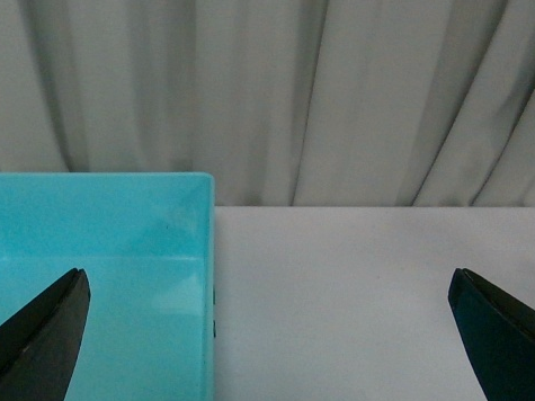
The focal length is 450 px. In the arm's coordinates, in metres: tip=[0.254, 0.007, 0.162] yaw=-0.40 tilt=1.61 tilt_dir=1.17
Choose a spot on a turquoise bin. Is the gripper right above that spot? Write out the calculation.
Turquoise bin: pixel (87, 176)
Where the gripper would land: below the picture
Error right in the picture ≈ -0.133 m
Error up in the picture ≈ 0.305 m
Picture right, in the arm's axes = (cos(yaw), sin(yaw)) = (cos(-0.40), sin(-0.40)) = (0.921, -0.389)
Picture up, in the arm's axes = (-sin(yaw), cos(yaw)) = (0.389, 0.921)
Move = error right * picture right + error up * picture up = -0.133 * (0.921, -0.389) + 0.305 * (0.389, 0.921) = (-0.004, 0.333) m
New position = tip + move = (0.254, 0.007) + (-0.004, 0.333) = (0.250, 0.340) m
Distance to move = sqrt((-0.004)^2 + 0.333^2) = 0.333 m
Lined up (within 0.02 m)? 0.333 >= 0.02, so no
